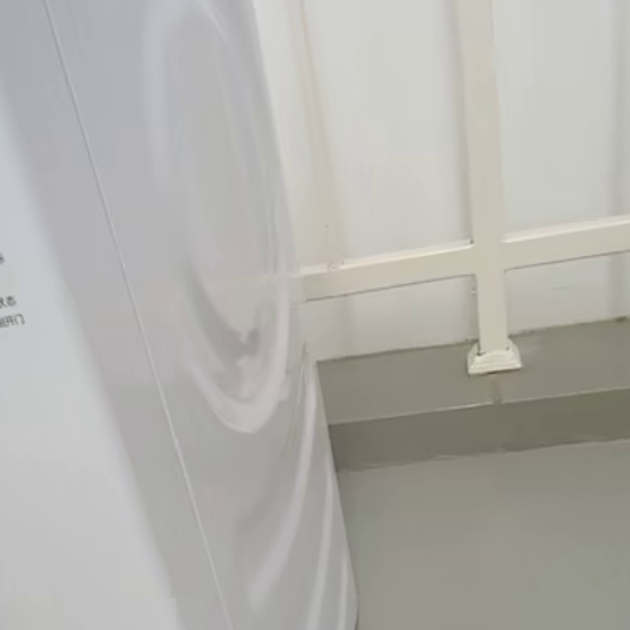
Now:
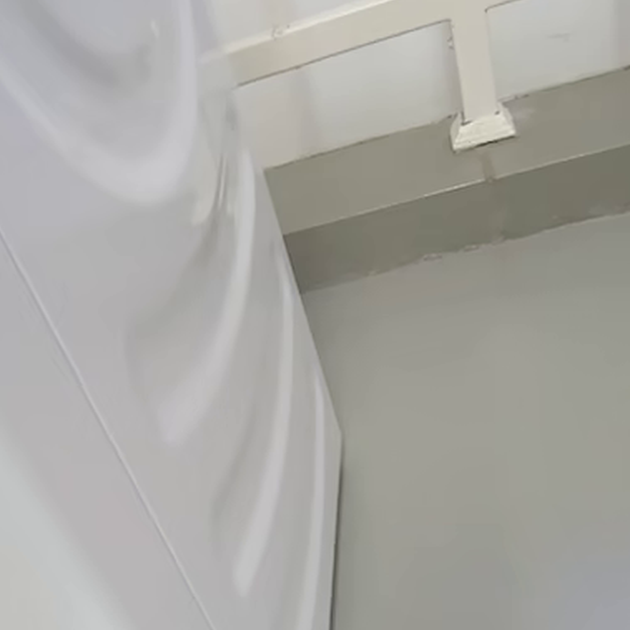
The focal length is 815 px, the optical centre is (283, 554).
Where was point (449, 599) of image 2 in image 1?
out of view
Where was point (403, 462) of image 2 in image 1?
out of view
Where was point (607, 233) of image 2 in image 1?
[594, 456]
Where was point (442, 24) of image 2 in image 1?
[468, 277]
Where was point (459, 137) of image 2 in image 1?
[474, 364]
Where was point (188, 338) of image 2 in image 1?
[268, 526]
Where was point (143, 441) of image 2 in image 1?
[237, 602]
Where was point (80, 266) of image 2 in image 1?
[215, 480]
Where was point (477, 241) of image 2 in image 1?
[485, 449]
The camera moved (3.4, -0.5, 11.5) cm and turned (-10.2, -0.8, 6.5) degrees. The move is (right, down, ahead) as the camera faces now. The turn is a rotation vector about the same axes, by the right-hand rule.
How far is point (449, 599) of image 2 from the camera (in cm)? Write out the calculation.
Same point in image 1: out of view, so can't triangulate
Depth by eye ≈ 56.4 cm
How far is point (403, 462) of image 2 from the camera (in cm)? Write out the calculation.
Same point in image 1: out of view, so can't triangulate
Depth by eye ≈ 68.2 cm
